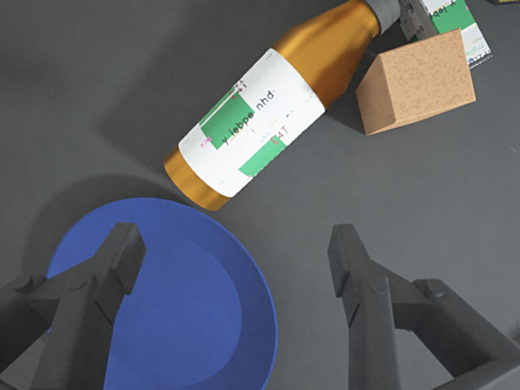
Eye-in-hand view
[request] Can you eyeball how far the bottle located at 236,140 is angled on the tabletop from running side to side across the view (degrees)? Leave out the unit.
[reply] 43
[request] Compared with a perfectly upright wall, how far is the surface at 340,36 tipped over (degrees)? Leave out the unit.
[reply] 67
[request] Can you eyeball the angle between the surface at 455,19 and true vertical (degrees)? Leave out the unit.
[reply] 90
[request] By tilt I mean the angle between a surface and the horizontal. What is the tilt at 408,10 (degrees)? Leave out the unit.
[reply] 90
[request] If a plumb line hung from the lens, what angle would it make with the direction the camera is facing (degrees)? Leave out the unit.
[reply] 12
